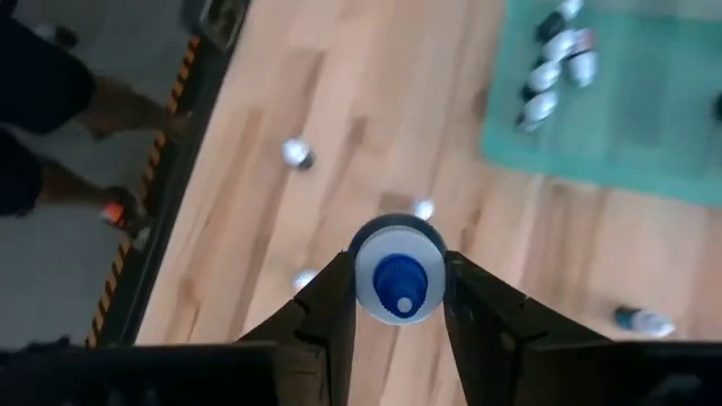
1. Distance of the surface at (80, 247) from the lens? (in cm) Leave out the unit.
115.0
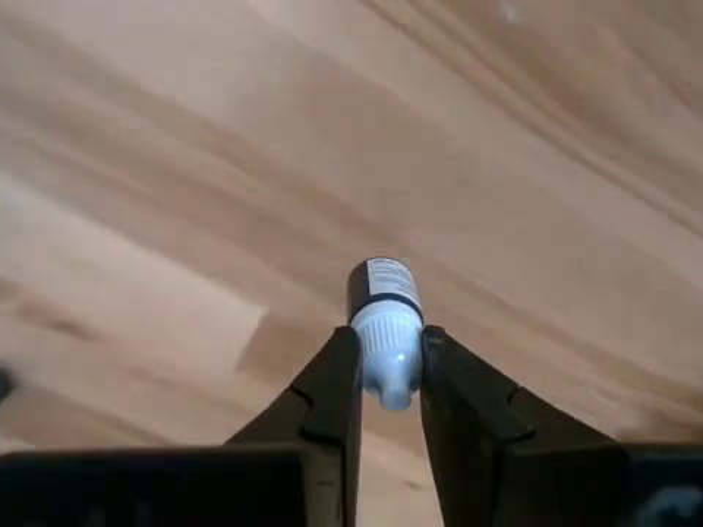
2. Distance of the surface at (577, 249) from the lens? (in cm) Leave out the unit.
15.5
